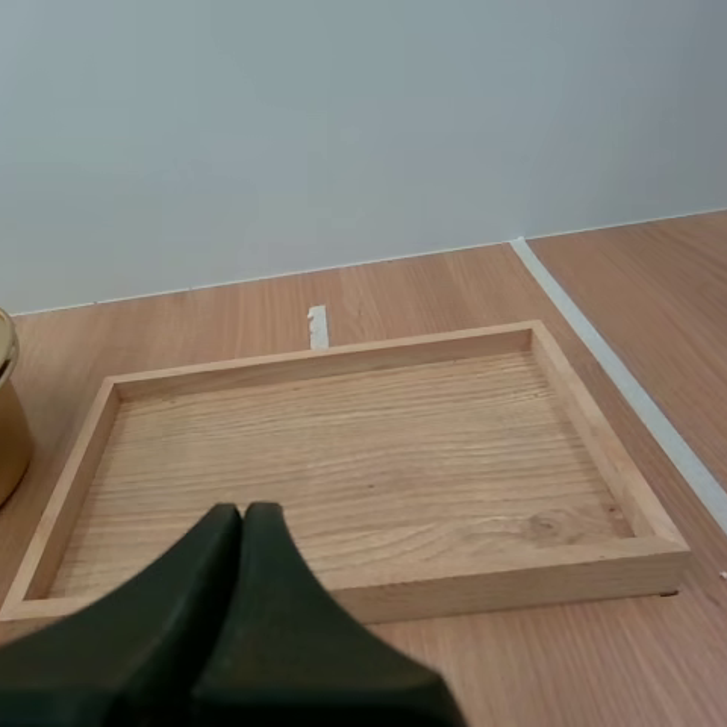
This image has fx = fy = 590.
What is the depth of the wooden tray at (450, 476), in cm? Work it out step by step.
Real span: about 25.9 cm
Edge pixels: (45, 513), (628, 454)
Span in pixels = sqrt((628 - 45)^2 + (513 - 454)^2) = 586 px
Depth = focal length * real span / span in pixels = 590 * 25.9 / 586 = 26.1 cm
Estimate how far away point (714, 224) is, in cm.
44.7
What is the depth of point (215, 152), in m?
0.420
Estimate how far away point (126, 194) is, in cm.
43.7
